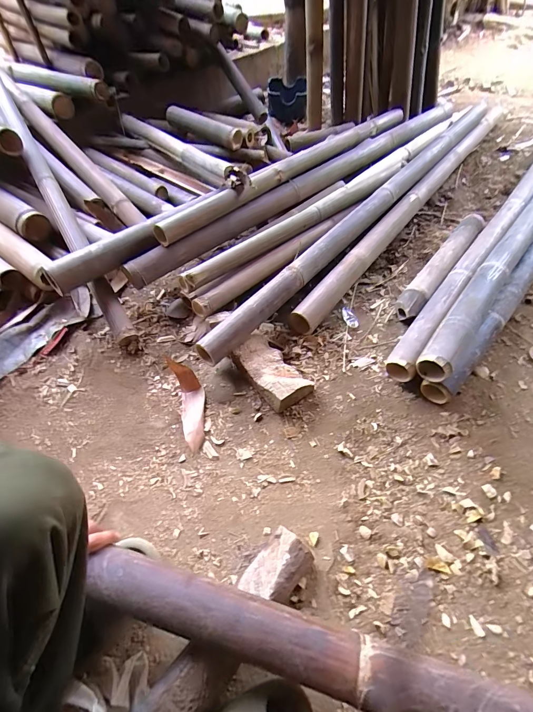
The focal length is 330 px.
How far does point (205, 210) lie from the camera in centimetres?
87.8

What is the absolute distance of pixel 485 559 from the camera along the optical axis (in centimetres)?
53.3

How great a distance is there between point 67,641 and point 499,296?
1031 mm

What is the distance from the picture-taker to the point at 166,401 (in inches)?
28.92

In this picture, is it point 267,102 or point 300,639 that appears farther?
point 267,102

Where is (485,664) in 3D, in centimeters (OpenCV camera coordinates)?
(30.9, 43.5, 46.0)

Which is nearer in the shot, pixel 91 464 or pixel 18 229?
pixel 91 464

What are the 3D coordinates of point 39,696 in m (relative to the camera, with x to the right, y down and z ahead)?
(-0.262, 0.394, 0.377)

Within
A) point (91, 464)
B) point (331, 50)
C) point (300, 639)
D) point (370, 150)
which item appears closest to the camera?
point (300, 639)

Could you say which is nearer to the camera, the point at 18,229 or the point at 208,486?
the point at 208,486

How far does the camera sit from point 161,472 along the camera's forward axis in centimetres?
63.6

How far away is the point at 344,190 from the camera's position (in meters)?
1.058

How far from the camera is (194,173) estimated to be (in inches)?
44.51

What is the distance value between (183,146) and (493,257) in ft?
3.135

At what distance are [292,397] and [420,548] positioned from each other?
0.339 meters

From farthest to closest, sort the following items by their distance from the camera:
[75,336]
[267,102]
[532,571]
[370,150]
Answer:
[267,102], [370,150], [75,336], [532,571]

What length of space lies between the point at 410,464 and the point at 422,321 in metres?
0.319

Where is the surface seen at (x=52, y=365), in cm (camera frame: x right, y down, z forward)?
(-51.3, 2.2, 78.4)

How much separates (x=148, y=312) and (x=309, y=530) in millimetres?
650

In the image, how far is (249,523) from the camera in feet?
1.893

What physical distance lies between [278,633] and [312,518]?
0.639 ft

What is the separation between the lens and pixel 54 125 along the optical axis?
1.049m

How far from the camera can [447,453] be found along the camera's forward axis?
0.641m
